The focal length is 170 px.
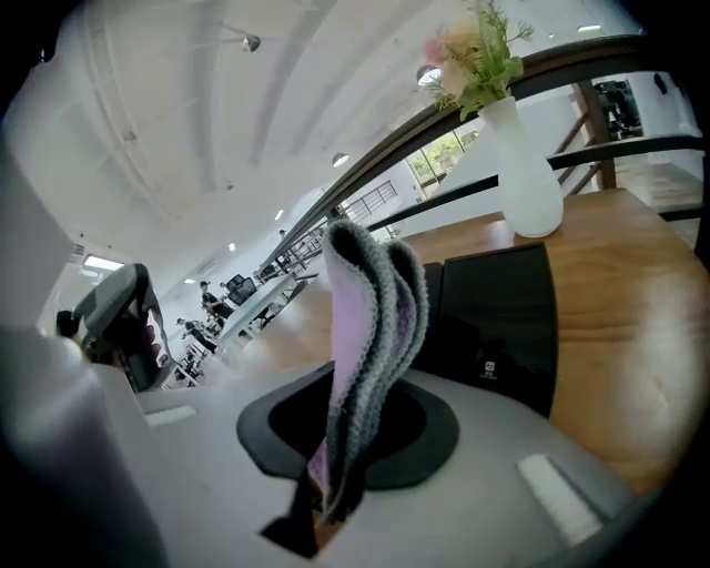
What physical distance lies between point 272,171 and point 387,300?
233.48 inches

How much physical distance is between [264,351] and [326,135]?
236.19 inches

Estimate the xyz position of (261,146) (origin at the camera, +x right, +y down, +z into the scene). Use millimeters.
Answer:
(-2411, -3509, 3384)

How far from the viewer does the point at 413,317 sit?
0.246 ft

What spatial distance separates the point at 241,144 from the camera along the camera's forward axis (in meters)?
2.942

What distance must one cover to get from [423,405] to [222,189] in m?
5.837

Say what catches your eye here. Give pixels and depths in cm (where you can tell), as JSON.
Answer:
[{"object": "telephone", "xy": [500, 323]}, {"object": "cloth", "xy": [372, 323], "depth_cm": 6.6}]

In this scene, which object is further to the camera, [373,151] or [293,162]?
[293,162]

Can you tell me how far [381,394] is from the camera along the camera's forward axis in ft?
0.226

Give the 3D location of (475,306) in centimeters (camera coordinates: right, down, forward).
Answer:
(9.0, 1.9, 10.8)

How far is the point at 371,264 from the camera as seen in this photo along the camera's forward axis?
0.072m

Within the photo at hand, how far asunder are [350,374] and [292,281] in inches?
68.24

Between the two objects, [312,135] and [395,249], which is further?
[312,135]

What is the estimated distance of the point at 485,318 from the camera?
0.101 metres

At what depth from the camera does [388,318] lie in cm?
6.8

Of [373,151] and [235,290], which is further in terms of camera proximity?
[235,290]

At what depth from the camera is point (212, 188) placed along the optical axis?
342.5cm

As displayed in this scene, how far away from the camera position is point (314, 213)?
2.915 ft
